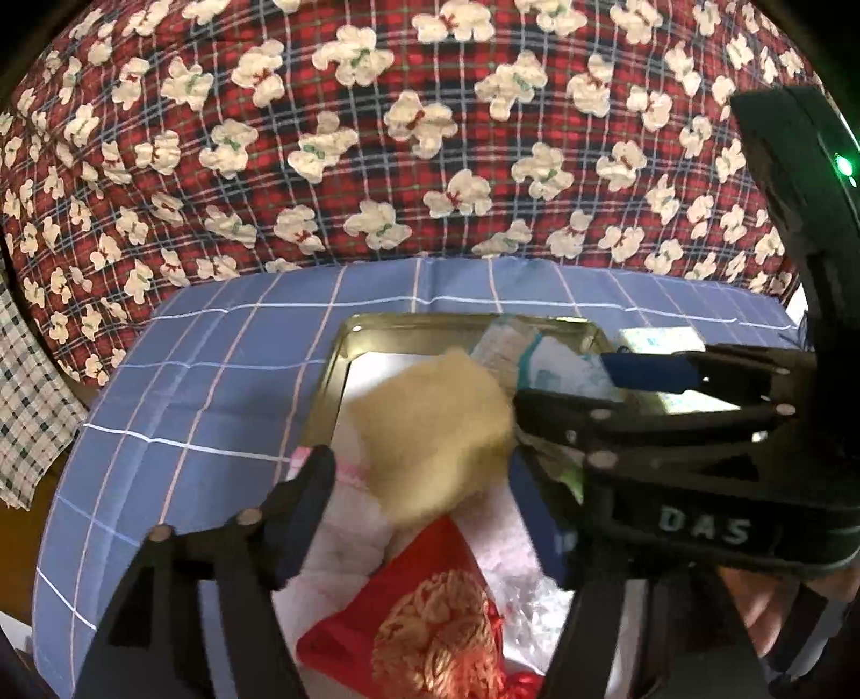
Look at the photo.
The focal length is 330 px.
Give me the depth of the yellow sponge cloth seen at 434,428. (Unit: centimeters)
The yellow sponge cloth seen at 434,428 sits about 13.8 cm away.
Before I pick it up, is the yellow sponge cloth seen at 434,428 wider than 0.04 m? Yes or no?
yes
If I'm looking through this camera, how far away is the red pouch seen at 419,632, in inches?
It's roughly 3.2 in from the lens.
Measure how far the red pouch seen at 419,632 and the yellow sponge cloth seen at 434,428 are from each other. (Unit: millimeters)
The distance is about 83 mm.
